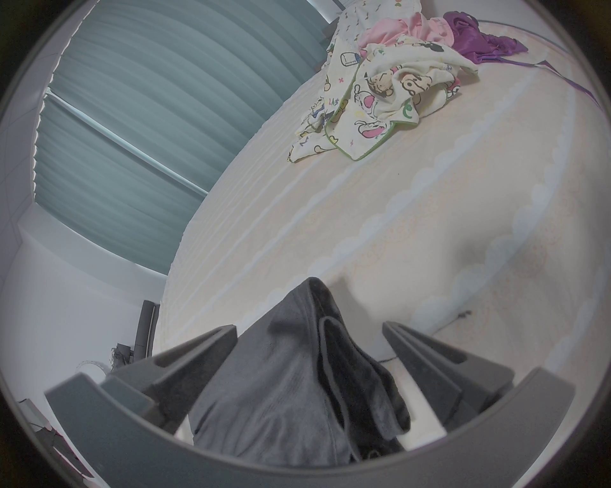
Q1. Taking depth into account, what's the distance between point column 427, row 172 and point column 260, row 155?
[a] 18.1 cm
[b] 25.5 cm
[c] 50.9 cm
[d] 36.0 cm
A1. c

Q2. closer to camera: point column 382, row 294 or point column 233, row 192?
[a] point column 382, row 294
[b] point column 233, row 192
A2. a

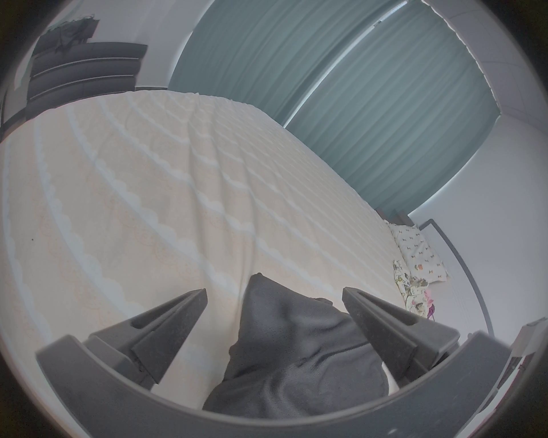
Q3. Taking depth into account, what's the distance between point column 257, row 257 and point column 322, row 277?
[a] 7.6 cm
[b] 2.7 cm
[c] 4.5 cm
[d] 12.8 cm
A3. d

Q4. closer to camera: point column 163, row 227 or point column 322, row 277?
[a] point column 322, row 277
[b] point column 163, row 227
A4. b

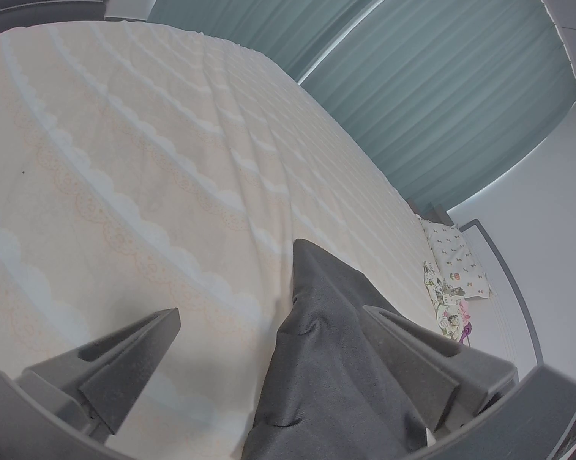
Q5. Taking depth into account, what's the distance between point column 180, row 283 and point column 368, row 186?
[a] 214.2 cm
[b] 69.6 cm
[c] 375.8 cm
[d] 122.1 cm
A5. b

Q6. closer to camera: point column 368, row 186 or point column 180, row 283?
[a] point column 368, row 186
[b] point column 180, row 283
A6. b

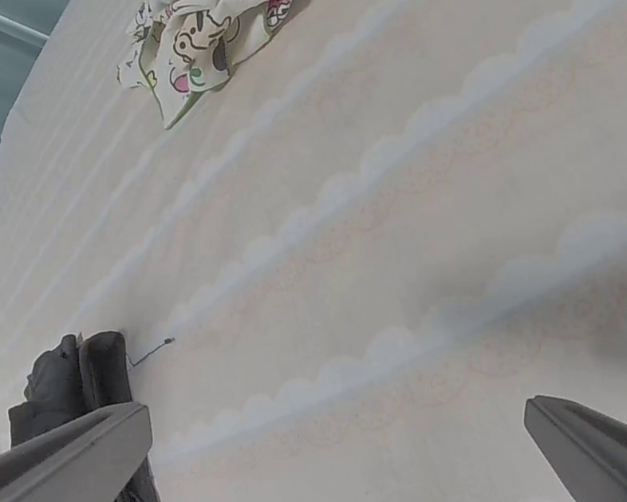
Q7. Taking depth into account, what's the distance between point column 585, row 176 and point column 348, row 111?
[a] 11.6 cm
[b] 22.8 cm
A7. a

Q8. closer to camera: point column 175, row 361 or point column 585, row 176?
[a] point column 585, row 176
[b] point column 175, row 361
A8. a

